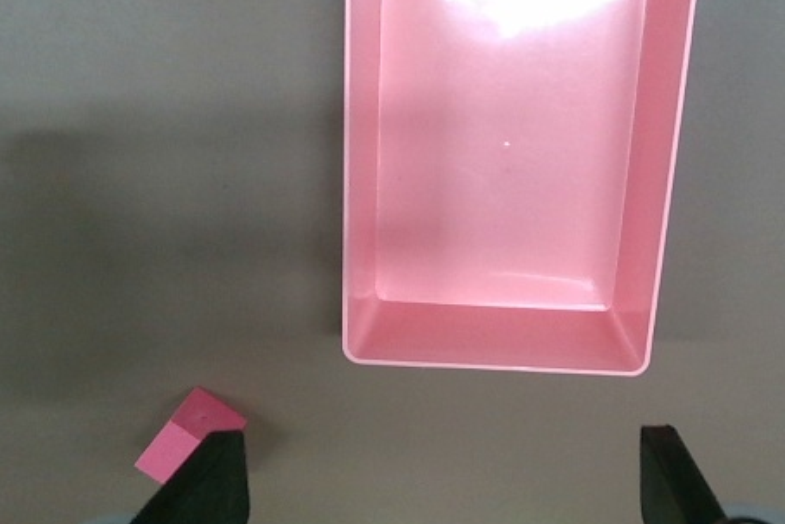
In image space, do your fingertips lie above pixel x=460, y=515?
yes
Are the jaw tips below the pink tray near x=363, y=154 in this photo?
yes
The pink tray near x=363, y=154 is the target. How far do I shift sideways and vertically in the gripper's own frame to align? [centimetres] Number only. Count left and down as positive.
[8.6, -4.6]
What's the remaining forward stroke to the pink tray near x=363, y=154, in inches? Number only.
15.2
